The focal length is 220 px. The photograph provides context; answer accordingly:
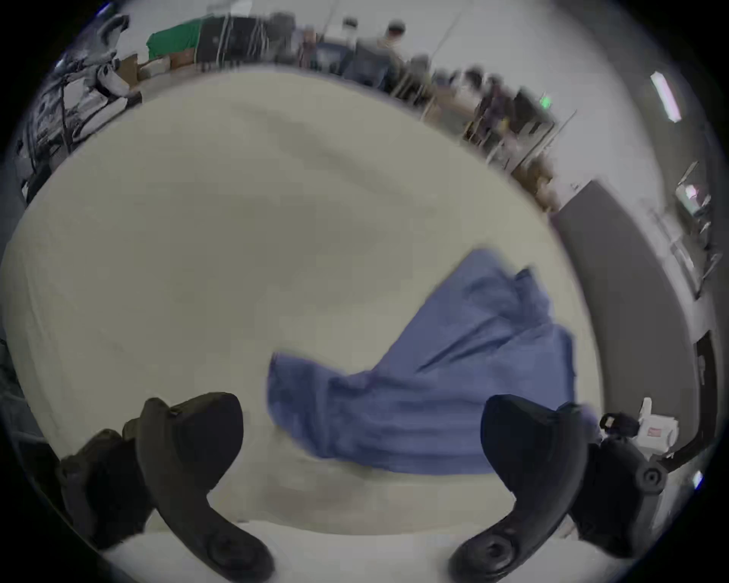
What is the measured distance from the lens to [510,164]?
15.240 feet

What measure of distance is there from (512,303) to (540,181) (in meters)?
5.76

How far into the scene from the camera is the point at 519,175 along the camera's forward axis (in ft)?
13.49

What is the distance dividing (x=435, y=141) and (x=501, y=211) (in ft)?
1.27

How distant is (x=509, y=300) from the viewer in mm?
373

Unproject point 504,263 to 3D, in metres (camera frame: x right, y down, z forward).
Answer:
(0.327, -0.068, 0.434)

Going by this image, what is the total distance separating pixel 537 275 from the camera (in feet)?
1.71

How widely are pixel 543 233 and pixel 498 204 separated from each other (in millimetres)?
513

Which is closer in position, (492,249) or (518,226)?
(492,249)

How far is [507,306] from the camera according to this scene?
0.37 metres

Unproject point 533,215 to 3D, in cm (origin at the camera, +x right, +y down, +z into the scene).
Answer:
(98.4, -45.3, 95.9)

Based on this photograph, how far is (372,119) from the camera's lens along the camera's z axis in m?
0.54

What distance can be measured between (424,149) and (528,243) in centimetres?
48.0

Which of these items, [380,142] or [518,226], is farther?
[518,226]

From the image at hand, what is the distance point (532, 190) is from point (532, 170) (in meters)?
0.85

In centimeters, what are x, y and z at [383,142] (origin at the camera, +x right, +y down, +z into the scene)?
(4.6, -37.6, 45.8)

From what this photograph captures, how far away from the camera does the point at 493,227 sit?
0.50 m

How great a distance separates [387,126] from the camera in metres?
0.55

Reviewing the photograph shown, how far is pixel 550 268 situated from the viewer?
0.64m

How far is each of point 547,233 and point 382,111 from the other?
1085 mm
